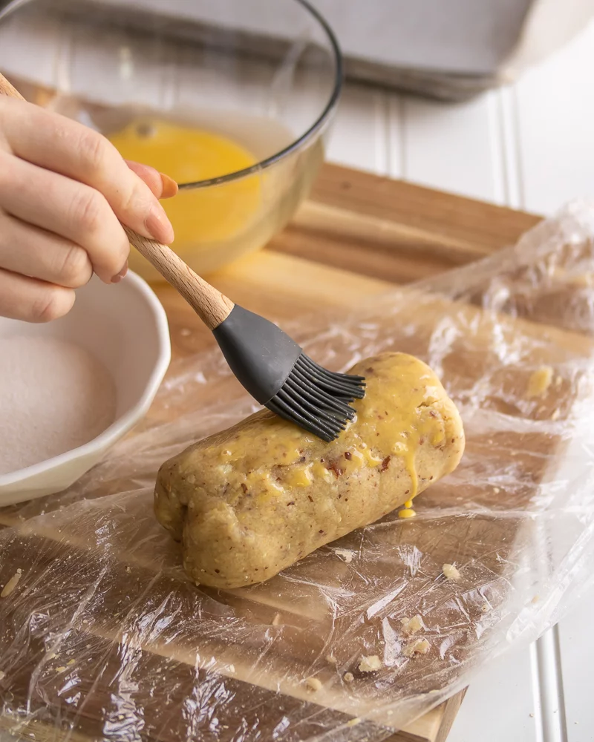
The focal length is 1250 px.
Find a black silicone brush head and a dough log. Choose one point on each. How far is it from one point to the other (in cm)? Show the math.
Black silicone brush head: pixel (287, 375), depth ~ 45.9 cm
Dough log: pixel (306, 475), depth ~ 45.7 cm
Difference across the image ~ 3.7 cm
Depth difference = 45.9 - 45.7 = 0.2 cm
Total distance = sqrt(difference across the image**2 + depth difference**2) = sqrt(3.7**2 + 0.2**2) = 3.7 cm
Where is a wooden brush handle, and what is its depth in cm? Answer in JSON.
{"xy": [184, 280], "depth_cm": 44.7}
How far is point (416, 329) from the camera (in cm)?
57.6
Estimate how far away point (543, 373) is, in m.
0.558
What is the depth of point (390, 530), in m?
0.492
